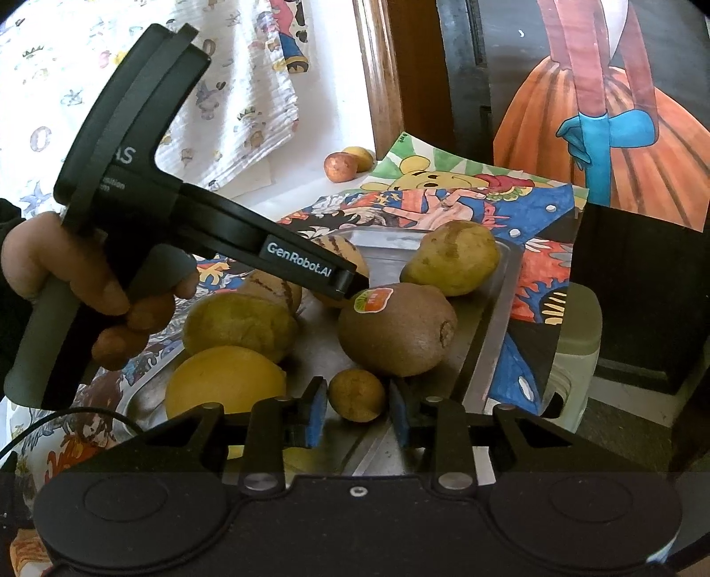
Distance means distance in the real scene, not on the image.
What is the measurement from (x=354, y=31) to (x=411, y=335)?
2.197ft

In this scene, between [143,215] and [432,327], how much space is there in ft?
0.442

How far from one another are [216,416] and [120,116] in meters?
0.103

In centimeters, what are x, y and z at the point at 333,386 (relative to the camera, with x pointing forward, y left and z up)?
(14.7, 1.1, -3.7)

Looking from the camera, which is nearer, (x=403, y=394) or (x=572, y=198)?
(x=403, y=394)

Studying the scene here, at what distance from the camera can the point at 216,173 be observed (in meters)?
0.460

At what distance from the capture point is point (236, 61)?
40.5cm

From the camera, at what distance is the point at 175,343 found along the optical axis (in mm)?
234

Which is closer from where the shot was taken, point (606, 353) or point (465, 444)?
point (465, 444)

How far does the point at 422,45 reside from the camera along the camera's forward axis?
1.803ft

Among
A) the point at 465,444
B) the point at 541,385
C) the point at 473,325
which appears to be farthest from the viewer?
the point at 473,325

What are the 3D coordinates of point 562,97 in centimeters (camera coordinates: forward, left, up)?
(52.4, -45.5, 46.3)

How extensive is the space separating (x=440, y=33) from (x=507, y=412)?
33.71 inches

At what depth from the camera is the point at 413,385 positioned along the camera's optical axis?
174 mm

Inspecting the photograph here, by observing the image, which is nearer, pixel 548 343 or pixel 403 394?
pixel 403 394

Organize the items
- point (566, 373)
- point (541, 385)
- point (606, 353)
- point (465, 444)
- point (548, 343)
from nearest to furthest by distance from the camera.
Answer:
point (465, 444), point (541, 385), point (548, 343), point (566, 373), point (606, 353)

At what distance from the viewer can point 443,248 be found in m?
0.213

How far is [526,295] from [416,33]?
2.118ft

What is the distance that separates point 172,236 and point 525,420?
0.137 m

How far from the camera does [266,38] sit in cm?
41.6

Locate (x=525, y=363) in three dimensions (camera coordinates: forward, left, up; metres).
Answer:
(0.172, -0.096, -0.033)

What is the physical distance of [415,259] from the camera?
0.229m

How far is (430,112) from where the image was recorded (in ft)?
2.089
